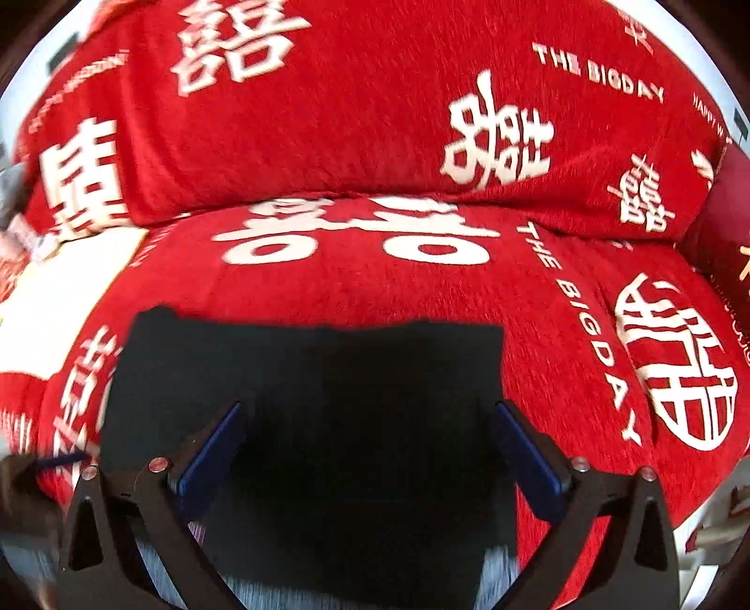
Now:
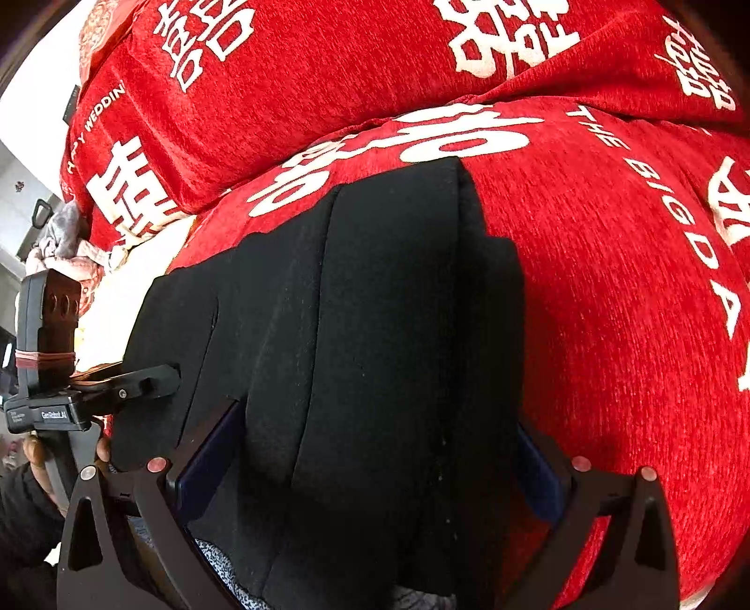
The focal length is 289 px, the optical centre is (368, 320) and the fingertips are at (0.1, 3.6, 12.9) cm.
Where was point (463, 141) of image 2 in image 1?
[438, 244]
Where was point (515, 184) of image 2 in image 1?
[481, 299]
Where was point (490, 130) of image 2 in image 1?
[459, 238]
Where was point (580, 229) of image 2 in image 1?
[524, 342]
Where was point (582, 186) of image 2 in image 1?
[527, 306]
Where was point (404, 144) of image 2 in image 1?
[386, 233]
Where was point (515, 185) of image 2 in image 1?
[481, 300]
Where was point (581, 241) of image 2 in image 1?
[524, 351]
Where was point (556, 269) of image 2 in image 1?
[509, 370]
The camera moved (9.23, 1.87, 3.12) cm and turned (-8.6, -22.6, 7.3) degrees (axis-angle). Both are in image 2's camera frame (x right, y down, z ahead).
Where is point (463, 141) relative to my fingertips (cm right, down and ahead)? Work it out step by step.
Match in image 1: (438, 244)
Lens distortion: too large to triangulate
Depth by eye ≈ 22.0 cm
Right of the camera ≈ 8.9 cm
Down from the camera ≈ -16.7 cm
From the fingertips = (right, down, depth) - fingertips = (8.9, -16.7, 22.0) - (0.1, 3.6, 12.9) = (8.8, -20.3, 9.1) cm
Between the fingers? no
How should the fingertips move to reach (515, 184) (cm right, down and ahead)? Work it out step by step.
Match in image 1: (481, 299)
Lens distortion: too large to triangulate
Depth by eye ≈ 16.2 cm
Right of the camera ≈ 10.0 cm
Down from the camera ≈ -9.3 cm
From the fingertips = (right, down, depth) - fingertips = (10.0, -9.3, 16.2) - (0.1, 3.6, 12.9) = (9.9, -12.9, 3.3) cm
Between the fingers? no
